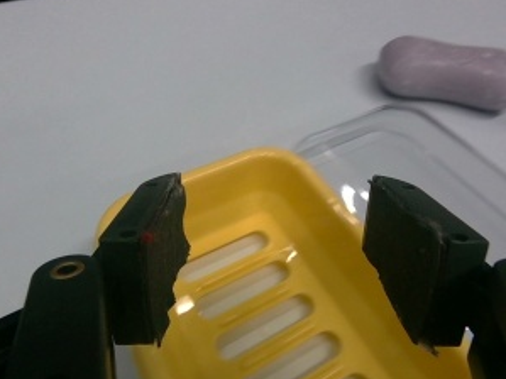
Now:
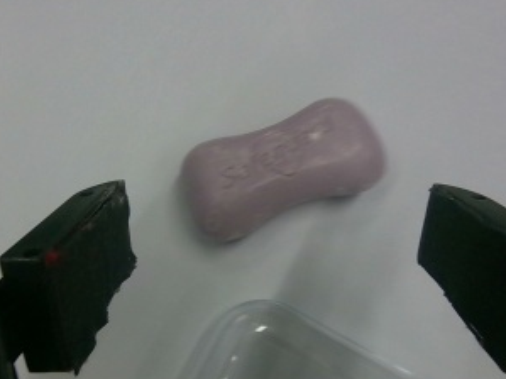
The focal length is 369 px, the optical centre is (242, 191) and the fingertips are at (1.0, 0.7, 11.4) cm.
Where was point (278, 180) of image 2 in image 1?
[452, 65]
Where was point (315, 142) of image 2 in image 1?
[484, 57]
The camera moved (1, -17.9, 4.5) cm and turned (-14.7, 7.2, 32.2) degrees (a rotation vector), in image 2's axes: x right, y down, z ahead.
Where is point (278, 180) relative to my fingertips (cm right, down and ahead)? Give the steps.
Same point in image 1: (452, 65)
Lens distortion: small
Corrected for the turn = (452, 65) rotated by (14.7, -7.2, -32.2) degrees = (290, -136)
Parallax in y = -136 - 180 = -316 px
Pixels from centre = -136 - 191 = -327 px
Depth = (focal length * move down - pixels from centre * move ahead) / parallax = (369 * (-17.9) - (-327) * 4.5) / (-316) = (-6605.1 - (-1471.5)) / (-316) = -5133.6 / (-316) = 16.2 cm
Right of the camera = (x - centre x) * depth / focal length = (278 - 242) * 16.2 / 369 = 1.6 cm
Down from the camera = (y - centre y) * depth / focal length = (180 - 191) * 16.2 / 369 = -0.5 cm
From the fingertips = (right, down, depth) - fingertips = (1.6, -0.5, 16.2) - (1.0, 0.7, 11.4) = (0.6, -1.2, 4.8) cm
Would closing now pinch that exact spot? no
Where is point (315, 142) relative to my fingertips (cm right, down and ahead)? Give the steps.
Same point in image 1: (484, 57)
Lens distortion: small
Corrected for the turn = (484, 57) rotated by (14.7, -7.2, -32.2) degrees = (316, -163)
Parallax in y = -163 - 142 = -305 px
Pixels from centre = -163 - 191 = -354 px
Depth = (focal length * move down - pixels from centre * move ahead) / parallax = (369 * (-17.9) - (-354) * 4.5) / (-305) = (-6605.1 - (-1593)) / (-305) = -5012.1 / (-305) = 16.4 cm
Right of the camera = (x - centre x) * depth / focal length = (315 - 242) * 16.4 / 369 = 3.2 cm
Down from the camera = (y - centre y) * depth / focal length = (142 - 191) * 16.4 / 369 = -2.2 cm
From the fingertips = (right, down, depth) - fingertips = (3.2, -2.2, 16.4) - (1.0, 0.7, 11.4) = (2.2, -2.9, 5.0) cm
Would closing now pinch that exact spot? no
